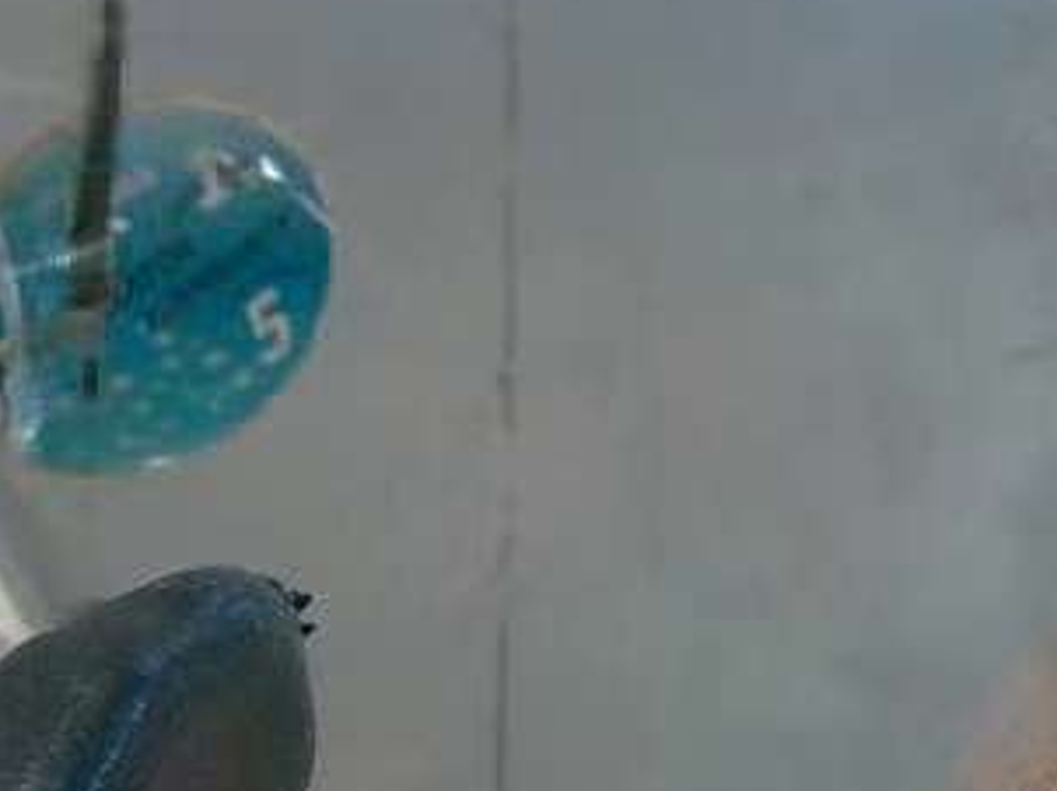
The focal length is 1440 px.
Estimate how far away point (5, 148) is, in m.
0.244
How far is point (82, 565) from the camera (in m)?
0.281
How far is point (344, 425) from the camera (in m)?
0.317
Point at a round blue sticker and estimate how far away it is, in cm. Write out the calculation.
Pixel: (138, 292)
Endpoints: (1, 427), (283, 145)
Size in the image = √((283 − 1)² + (427 − 145)²) = 399 px
Real size ≈ 7.6 cm
Depth = focal length × real size / size in the image = 1440 × 7.6 / 399 = 27.4 cm
